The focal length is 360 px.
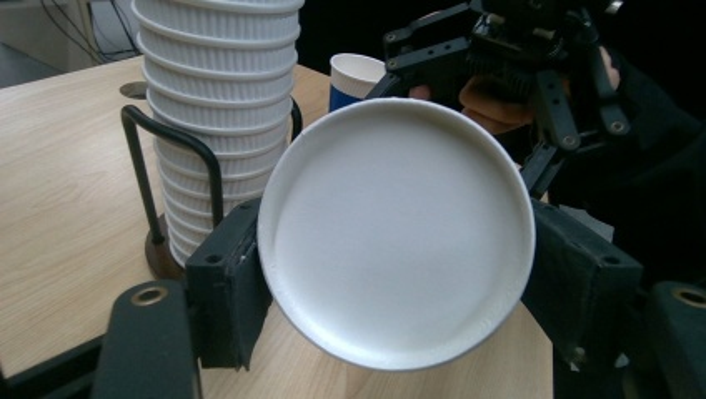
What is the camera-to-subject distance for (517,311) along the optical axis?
1.008 feet

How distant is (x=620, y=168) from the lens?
281 millimetres

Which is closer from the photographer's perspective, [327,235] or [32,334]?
[327,235]

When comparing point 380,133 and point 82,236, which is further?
point 82,236

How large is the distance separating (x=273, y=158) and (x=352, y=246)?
0.484ft

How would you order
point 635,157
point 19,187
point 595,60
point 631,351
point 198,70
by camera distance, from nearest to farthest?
point 631,351 < point 198,70 < point 595,60 < point 635,157 < point 19,187

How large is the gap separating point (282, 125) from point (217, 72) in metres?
0.05

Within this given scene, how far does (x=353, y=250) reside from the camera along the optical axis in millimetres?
80

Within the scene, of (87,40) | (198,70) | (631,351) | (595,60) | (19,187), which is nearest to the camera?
(631,351)

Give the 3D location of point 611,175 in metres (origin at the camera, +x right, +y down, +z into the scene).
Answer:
(0.206, -0.020, 0.286)

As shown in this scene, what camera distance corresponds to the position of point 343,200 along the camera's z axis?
0.263ft

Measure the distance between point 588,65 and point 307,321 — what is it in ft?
0.66

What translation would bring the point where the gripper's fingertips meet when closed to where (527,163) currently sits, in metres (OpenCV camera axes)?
(0.074, -0.025, 0.061)

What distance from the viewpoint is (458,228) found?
7.9 centimetres

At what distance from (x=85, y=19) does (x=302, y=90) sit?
1.43 meters

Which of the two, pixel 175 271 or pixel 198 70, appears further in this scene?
pixel 175 271

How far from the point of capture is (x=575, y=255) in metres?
0.07

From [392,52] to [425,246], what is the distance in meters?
0.16

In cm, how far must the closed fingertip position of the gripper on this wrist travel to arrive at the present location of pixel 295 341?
16.6

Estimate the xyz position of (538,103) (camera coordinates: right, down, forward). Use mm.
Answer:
(98, -51, 190)

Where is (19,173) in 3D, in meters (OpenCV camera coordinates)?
(-0.284, -0.022, 0.304)

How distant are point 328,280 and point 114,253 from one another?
10.01 inches

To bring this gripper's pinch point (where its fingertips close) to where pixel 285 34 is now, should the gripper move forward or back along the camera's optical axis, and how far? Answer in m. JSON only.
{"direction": "forward", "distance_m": 0.061}

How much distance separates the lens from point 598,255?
6.7 cm

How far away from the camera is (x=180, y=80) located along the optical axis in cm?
16.8

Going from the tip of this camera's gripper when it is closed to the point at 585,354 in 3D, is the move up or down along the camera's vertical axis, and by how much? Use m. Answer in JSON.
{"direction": "down", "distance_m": 0.022}

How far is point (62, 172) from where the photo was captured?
31.7cm
